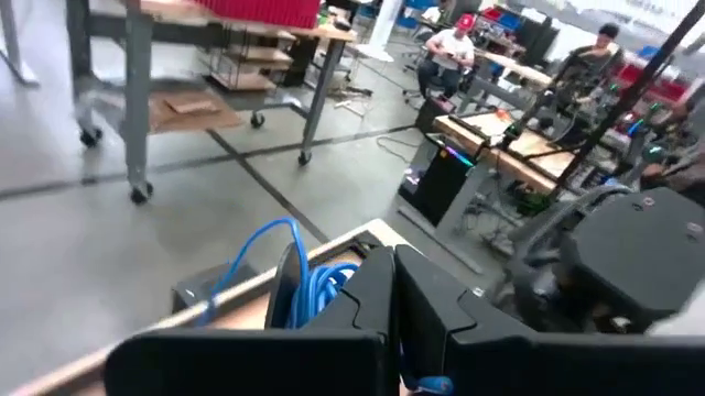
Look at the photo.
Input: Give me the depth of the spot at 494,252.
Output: 2.59 meters.
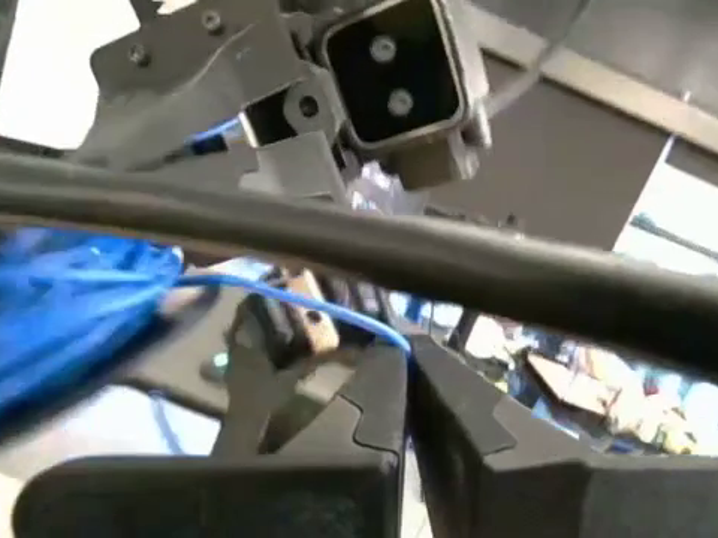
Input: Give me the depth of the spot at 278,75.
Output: 0.14 meters.
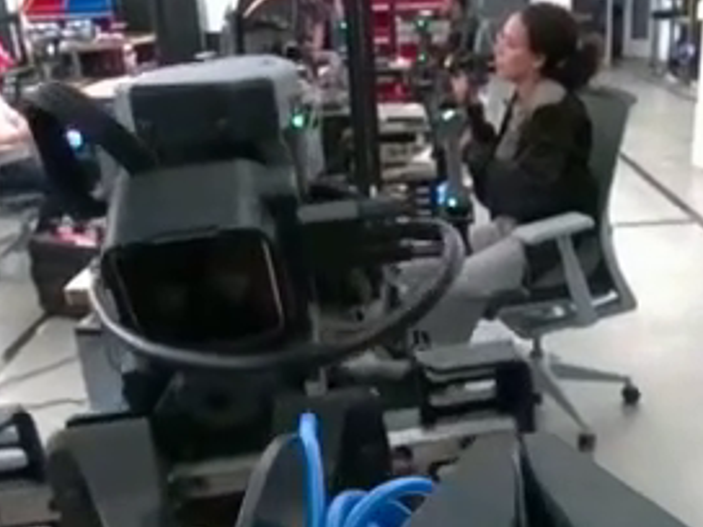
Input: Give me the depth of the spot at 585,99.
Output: 2.44 meters.
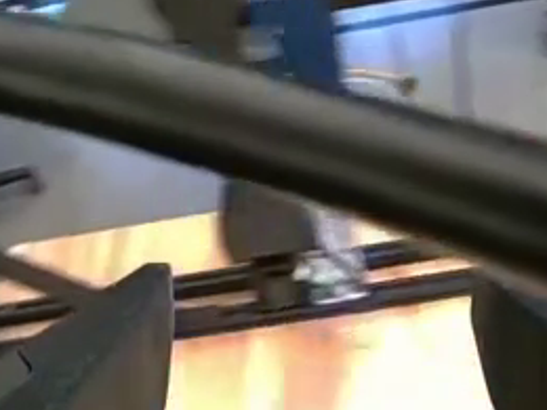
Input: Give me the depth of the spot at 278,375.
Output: 0.66 meters.
